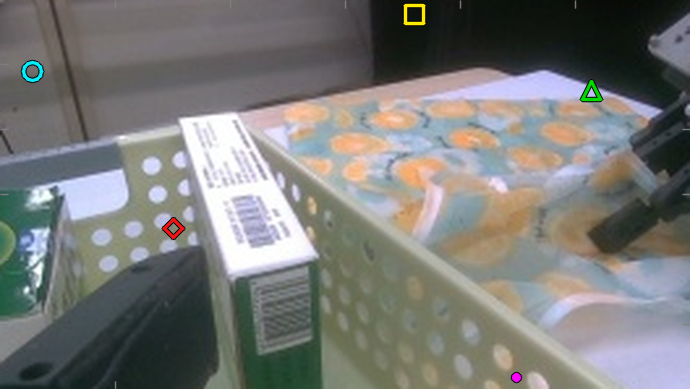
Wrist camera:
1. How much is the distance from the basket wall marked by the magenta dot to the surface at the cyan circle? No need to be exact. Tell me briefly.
153 cm
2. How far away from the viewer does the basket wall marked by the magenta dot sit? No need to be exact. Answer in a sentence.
It's roughly 17 cm from the lens.
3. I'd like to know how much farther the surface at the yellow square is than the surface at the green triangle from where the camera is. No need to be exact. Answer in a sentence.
It's 98 cm deeper.
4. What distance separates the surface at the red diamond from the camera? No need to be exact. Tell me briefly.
Maybe 32 cm.
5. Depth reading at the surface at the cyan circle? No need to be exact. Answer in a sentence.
The depth is 145 cm.
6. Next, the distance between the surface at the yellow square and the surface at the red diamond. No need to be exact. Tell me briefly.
About 145 cm, straight-line.
